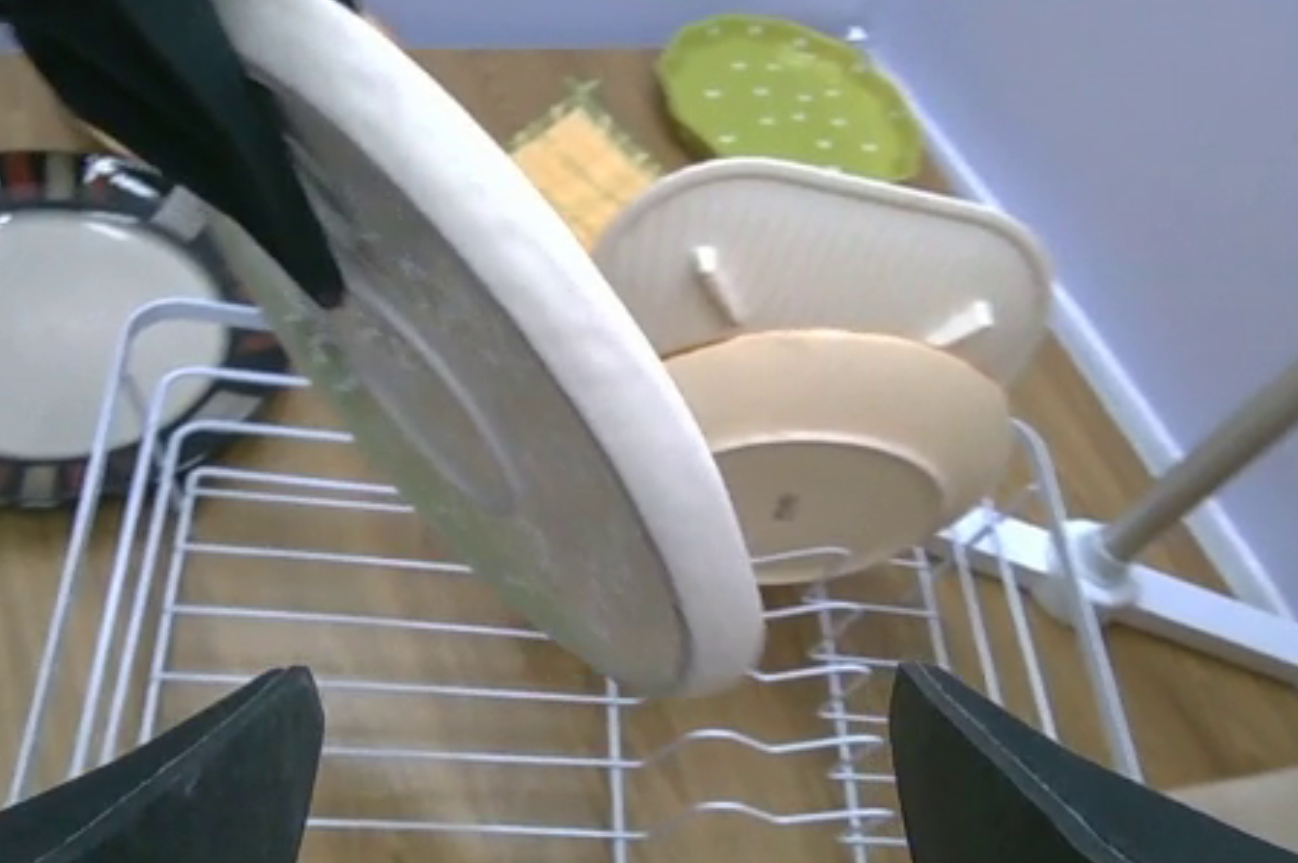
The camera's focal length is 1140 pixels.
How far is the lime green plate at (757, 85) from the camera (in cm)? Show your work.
Real size: about 19.0 cm
Edge pixels: (660, 74), (909, 110)
Size in pixels = sqrt((909 - 660)^2 + (110 - 74)^2) = 252 px
Depth = focal length * real size / size in pixels = 1140 * 19.0 / 252 = 86.0 cm
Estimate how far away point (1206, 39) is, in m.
0.683
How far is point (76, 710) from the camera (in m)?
0.465
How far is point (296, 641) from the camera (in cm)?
50.4
